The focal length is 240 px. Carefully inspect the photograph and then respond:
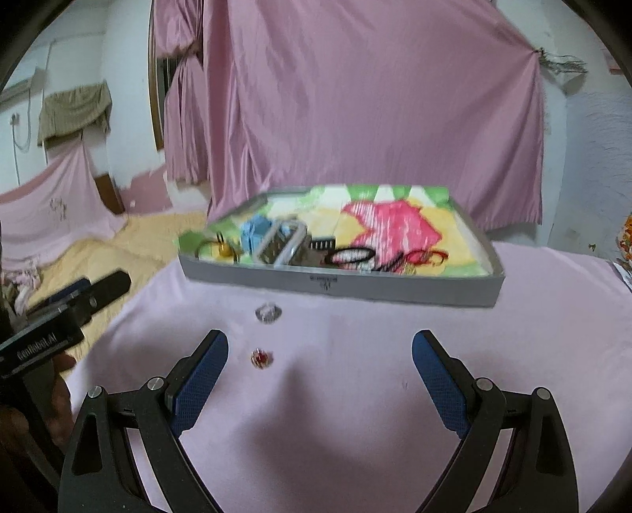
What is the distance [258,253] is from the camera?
0.767ft

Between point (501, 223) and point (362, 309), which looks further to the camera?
point (501, 223)

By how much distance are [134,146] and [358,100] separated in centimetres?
185.0

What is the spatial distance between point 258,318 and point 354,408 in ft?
0.37

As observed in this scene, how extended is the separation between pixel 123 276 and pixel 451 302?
26.0 centimetres

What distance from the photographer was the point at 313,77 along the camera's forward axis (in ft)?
2.60

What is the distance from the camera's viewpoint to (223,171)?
1.04 m

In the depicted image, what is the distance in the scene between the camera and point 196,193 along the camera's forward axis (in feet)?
4.83

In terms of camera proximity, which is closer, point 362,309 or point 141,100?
point 362,309

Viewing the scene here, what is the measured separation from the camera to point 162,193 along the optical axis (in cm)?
158.8

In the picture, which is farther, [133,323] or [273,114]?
[273,114]

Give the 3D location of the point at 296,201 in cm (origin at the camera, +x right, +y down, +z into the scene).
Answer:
(-4.0, -11.9, 43.5)

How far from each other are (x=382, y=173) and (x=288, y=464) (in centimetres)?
101.2

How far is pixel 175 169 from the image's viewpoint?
4.450 feet

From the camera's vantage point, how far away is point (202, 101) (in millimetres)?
1097

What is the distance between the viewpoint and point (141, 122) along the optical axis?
1.28 metres

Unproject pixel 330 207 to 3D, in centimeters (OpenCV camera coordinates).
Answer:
(2.2, -9.9, 40.2)
